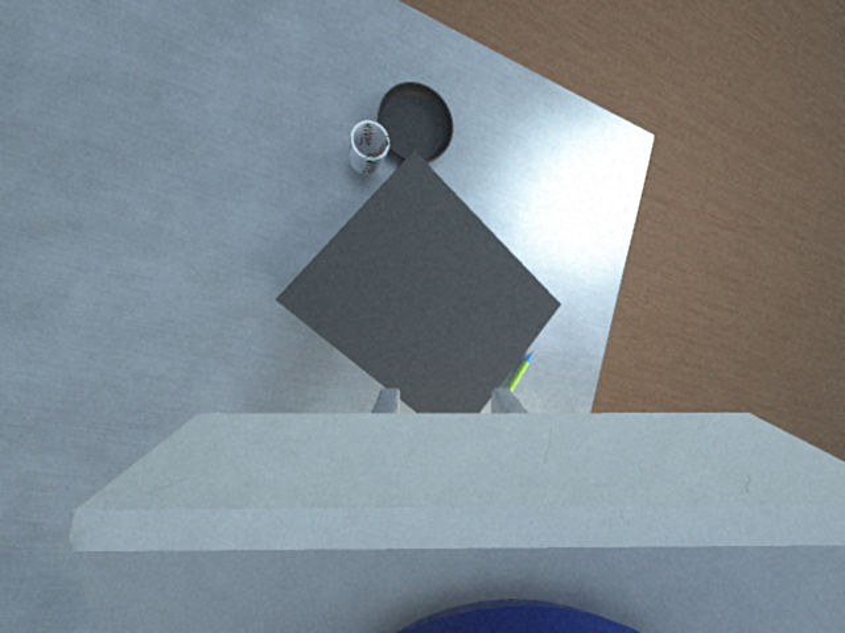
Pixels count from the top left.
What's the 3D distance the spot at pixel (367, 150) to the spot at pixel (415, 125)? 2.6 in
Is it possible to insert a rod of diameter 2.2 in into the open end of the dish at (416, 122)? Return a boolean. True
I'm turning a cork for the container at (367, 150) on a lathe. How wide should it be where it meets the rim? 1.3 in
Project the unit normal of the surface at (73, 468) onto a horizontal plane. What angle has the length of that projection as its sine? 0 degrees
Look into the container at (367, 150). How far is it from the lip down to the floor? 1.7 in
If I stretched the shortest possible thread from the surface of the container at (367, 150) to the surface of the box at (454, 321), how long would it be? 0.7 in
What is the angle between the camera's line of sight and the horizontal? 73 degrees
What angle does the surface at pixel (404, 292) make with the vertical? 90 degrees
